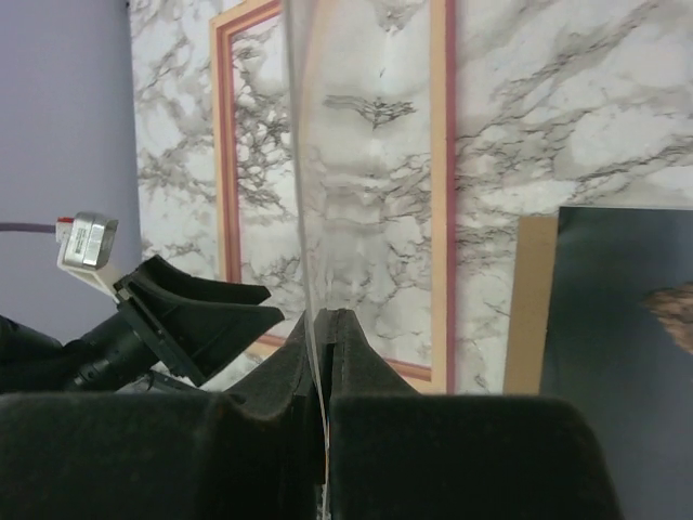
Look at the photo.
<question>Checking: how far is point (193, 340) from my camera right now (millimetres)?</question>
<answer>~337 millimetres</answer>
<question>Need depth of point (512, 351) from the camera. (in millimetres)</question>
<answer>~362 millimetres</answer>
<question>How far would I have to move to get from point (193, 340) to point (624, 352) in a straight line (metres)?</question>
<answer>~0.329 metres</answer>
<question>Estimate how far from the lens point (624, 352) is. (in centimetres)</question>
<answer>~31.2 centimetres</answer>
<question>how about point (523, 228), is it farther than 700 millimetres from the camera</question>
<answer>no</answer>
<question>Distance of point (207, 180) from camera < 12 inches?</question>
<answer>no</answer>
